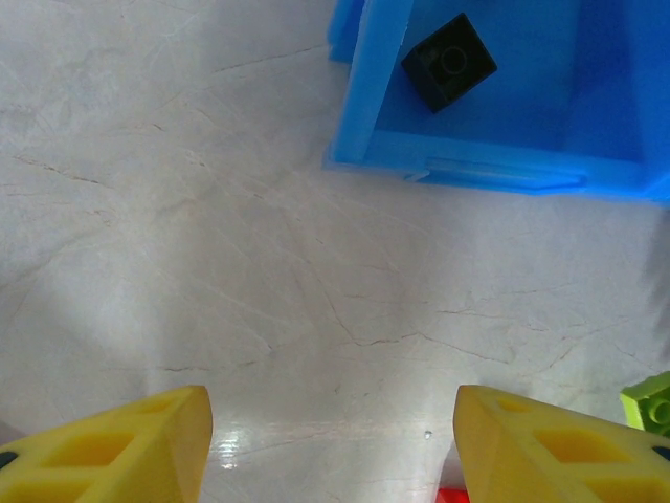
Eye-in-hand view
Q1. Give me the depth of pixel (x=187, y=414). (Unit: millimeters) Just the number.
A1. 79

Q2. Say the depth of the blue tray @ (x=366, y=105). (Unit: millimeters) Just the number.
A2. 138

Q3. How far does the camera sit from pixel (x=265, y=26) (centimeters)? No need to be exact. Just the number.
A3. 21

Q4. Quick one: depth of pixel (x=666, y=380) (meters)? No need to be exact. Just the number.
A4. 0.22

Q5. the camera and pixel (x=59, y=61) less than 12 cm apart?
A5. no

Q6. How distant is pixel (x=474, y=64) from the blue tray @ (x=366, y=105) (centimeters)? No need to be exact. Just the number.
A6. 9

